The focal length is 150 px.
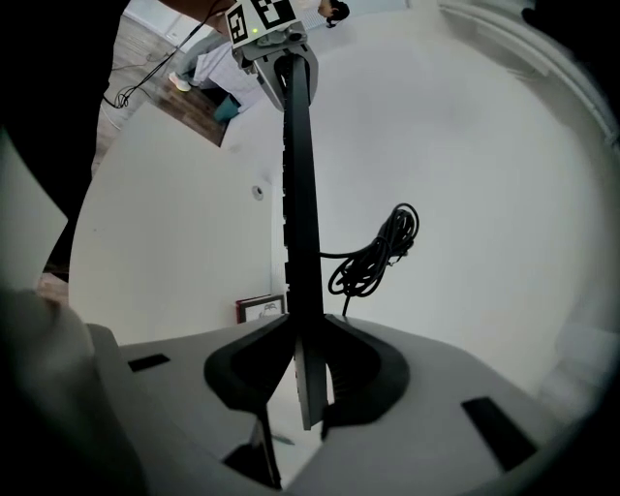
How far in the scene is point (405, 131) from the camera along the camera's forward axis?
17.10 inches

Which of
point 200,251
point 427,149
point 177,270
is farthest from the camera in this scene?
point 427,149

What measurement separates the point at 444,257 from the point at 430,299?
0.434ft

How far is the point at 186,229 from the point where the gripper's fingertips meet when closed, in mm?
377

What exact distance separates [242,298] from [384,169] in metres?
0.663

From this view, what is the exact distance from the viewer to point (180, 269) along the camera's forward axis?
279 mm

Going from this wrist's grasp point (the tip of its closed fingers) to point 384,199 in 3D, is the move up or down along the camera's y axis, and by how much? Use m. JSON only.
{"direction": "up", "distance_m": 0.207}

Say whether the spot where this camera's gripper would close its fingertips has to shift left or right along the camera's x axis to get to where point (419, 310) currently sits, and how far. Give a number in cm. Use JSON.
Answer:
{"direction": "right", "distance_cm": 33.0}

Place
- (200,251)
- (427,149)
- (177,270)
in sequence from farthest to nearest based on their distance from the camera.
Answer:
(427,149), (200,251), (177,270)

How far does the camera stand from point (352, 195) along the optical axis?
498 millimetres

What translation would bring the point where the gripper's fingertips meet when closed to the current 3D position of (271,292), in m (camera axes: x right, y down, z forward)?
(-0.151, 0.139, 0.466)

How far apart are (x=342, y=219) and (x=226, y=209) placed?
390mm

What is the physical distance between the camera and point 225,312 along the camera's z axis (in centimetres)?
37.1

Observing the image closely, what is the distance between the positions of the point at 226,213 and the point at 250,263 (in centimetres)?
18.8

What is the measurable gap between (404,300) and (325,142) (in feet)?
2.285

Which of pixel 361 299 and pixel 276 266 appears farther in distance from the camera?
pixel 276 266

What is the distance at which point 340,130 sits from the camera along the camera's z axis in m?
0.564

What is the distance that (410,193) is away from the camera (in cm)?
41.1

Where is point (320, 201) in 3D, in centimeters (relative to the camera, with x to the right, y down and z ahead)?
(3.7, -16.6, 54.9)

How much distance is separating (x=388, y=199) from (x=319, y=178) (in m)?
0.284

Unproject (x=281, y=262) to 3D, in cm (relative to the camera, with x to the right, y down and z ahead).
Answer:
(-11.7, 6.8, 58.1)

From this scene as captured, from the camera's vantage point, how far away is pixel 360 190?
0.486 m

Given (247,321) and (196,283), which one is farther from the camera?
(247,321)

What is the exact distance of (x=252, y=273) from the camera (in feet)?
1.632

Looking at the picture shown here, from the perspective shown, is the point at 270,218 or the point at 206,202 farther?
the point at 270,218

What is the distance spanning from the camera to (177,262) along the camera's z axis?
0.904ft

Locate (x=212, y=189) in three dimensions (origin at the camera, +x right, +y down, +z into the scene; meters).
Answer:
(-0.299, -0.171, 0.383)
